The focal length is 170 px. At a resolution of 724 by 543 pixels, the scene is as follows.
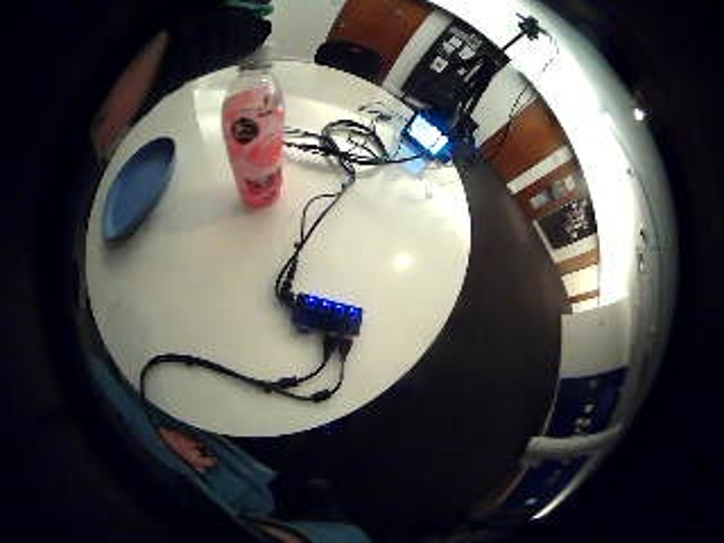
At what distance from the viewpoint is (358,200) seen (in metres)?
0.292

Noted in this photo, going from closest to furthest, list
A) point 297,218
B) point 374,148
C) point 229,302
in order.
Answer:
point 229,302
point 297,218
point 374,148

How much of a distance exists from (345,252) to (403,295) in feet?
0.372

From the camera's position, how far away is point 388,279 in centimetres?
26.3

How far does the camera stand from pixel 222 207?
202 mm

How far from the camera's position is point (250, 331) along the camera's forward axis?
6.80 inches

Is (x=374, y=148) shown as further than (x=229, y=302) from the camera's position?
Yes

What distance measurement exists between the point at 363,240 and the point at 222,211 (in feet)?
0.739

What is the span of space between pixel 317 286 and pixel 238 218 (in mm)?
157

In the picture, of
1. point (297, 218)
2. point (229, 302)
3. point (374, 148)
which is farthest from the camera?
point (374, 148)

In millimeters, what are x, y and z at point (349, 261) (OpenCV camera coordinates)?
(-26, 0, 250)

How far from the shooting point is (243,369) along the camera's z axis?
154 millimetres

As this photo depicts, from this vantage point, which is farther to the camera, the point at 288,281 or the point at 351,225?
the point at 351,225

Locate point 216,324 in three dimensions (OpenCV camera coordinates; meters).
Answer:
(-0.188, 0.079, 0.158)

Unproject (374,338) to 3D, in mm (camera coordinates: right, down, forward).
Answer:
(10, 107, 226)

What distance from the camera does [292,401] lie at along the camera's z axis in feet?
0.531

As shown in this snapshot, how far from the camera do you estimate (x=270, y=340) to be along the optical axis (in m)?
0.179

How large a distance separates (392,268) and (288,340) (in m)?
0.183

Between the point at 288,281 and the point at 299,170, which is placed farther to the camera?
the point at 299,170

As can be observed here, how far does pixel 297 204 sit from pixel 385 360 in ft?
0.882

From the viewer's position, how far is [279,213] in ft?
0.767

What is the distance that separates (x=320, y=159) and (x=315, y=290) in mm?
252

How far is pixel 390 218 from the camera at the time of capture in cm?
30.3
